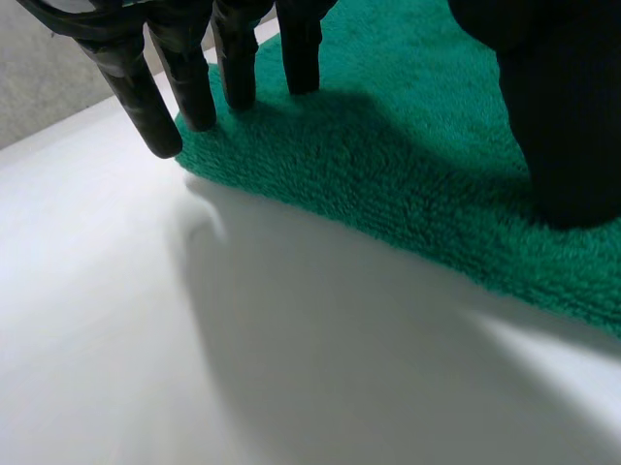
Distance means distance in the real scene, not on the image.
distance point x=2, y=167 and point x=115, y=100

170 mm

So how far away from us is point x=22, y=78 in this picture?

532 mm

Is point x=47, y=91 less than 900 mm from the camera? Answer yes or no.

yes

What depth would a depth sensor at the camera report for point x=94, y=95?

576 mm

